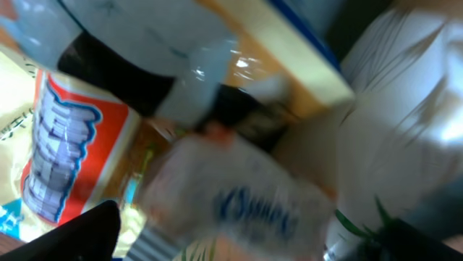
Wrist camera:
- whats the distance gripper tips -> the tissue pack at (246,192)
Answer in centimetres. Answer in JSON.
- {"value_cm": 3.1}
